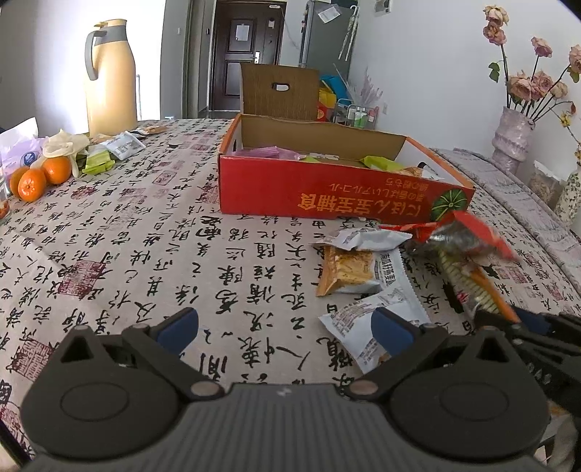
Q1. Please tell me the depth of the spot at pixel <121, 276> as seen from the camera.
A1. 8.1 inches

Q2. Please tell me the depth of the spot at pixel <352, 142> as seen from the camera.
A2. 18.6 inches

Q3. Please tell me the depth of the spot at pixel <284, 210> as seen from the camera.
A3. 11.8 inches

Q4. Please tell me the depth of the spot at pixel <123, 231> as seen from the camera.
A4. 10.0 inches

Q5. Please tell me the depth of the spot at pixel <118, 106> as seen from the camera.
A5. 19.8 inches

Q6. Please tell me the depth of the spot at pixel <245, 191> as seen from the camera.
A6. 11.1 inches

